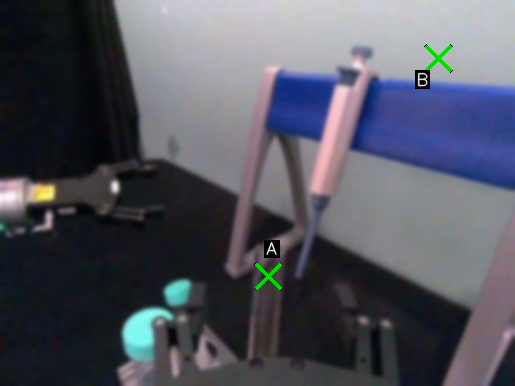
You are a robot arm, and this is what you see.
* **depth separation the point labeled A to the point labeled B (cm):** 15
